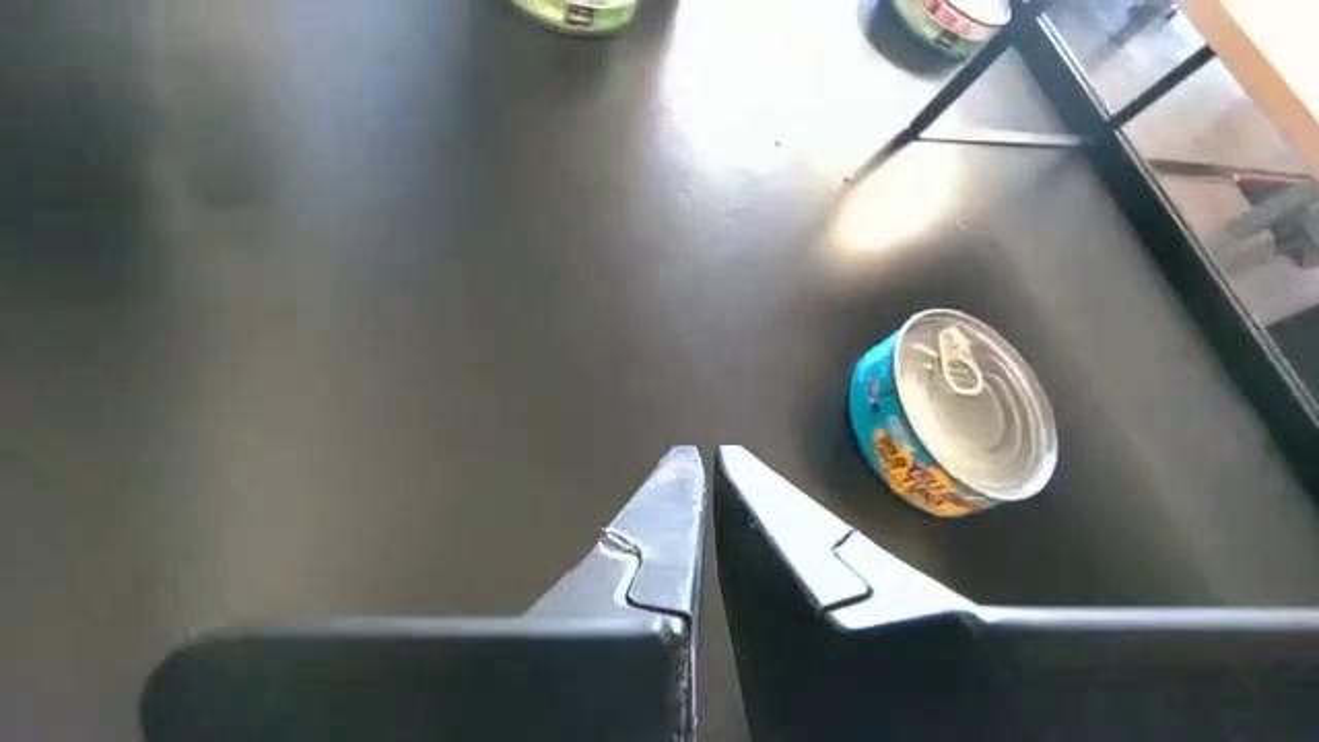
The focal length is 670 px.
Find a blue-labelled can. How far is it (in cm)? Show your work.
Position in the image: (955, 429)
Opposite edges: (890, 337), (1013, 499)
Size in the image = √((1013 - 890)² + (499 - 337)²) = 203 px
Real size ≈ 7.9 cm
Distance = focal length × real size / size in the image = 670 × 7.9 / 203 = 26.1 cm
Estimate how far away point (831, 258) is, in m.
0.331
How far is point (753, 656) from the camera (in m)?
0.081
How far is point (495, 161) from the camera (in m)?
0.275
